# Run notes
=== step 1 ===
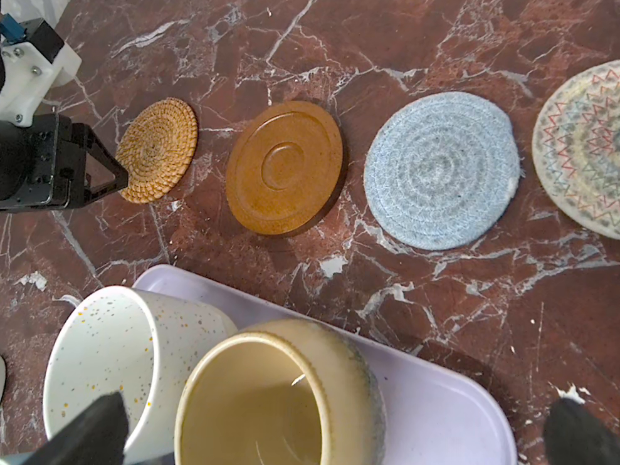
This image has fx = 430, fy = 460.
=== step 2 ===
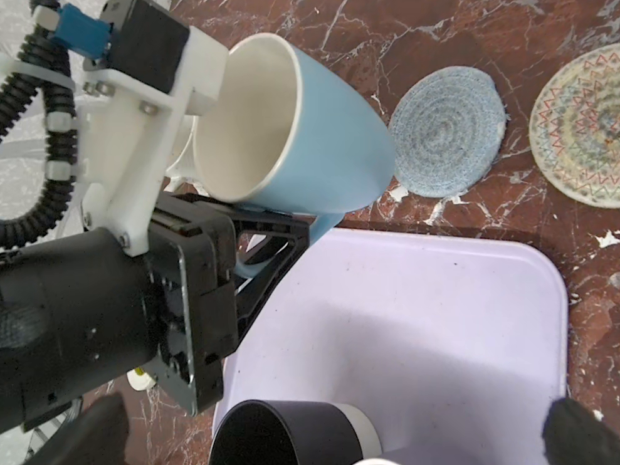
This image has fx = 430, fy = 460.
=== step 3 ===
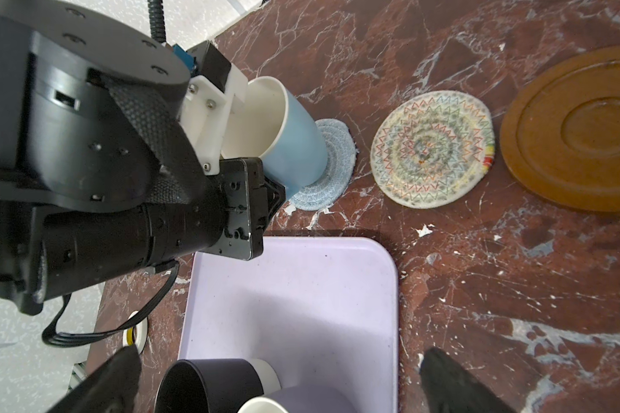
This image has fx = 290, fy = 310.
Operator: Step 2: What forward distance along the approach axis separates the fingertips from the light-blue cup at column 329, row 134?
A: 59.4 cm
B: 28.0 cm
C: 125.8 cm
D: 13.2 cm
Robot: D
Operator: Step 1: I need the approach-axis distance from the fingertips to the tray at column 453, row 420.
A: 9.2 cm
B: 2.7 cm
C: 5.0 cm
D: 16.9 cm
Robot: A
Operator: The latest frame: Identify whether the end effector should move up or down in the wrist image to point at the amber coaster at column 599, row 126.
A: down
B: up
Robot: B
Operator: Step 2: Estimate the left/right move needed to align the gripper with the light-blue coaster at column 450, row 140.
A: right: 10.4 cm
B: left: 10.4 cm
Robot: A
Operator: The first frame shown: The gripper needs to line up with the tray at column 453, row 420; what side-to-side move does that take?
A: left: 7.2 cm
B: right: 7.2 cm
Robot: B
